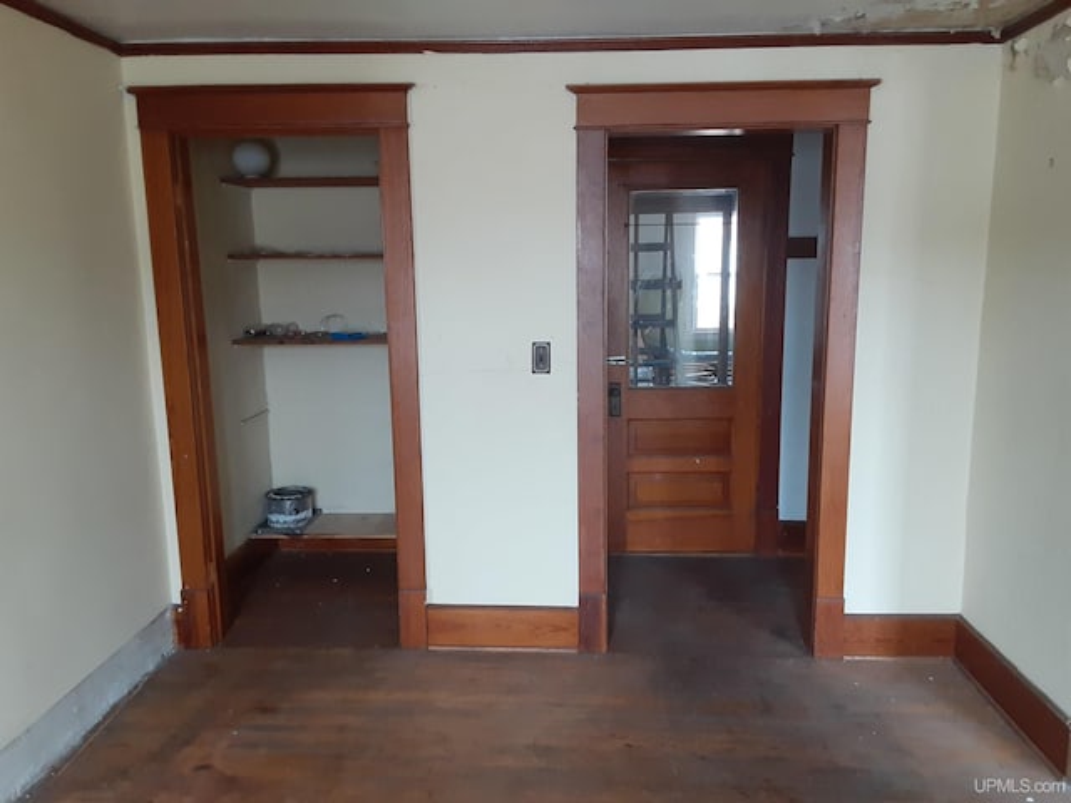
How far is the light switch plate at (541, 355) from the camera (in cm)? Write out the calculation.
Opposite edges: (541, 340), (541, 374)
True size: about 11.9 cm
Size in pixels = 374 - 340 = 34 px
Focal length: about 780 px
Distance = focal length * true size / size in pixels = 780 * 11.9 / 34 = 273.0 cm
